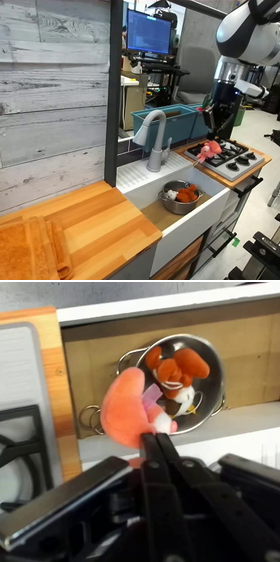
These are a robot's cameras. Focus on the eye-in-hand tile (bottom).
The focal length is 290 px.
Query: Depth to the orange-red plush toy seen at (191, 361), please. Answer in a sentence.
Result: The camera is 33.1cm from the orange-red plush toy seen at (191, 361).
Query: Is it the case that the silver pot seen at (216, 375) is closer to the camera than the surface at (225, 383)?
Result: yes
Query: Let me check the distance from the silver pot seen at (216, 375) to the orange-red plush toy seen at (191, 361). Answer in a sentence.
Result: My estimate is 5.4cm.
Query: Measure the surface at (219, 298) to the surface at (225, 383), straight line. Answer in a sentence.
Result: I'd say 14.2cm.
